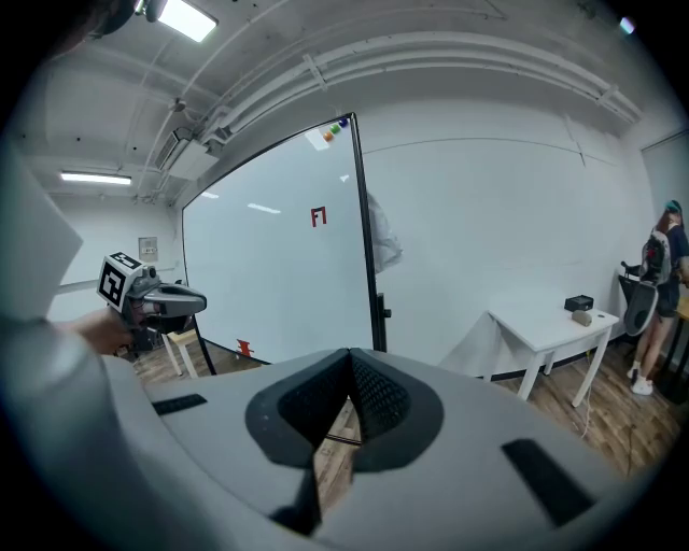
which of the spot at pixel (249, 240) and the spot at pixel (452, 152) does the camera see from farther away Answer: the spot at pixel (452, 152)
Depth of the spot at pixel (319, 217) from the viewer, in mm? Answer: 474 millimetres
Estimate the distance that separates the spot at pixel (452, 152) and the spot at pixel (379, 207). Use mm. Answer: 1235 millimetres
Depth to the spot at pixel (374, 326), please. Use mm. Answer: 458 millimetres
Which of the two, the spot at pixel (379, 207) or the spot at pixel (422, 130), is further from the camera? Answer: the spot at pixel (422, 130)
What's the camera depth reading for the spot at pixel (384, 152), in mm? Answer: 1191 millimetres
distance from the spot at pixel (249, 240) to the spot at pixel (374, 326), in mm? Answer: 561 millimetres
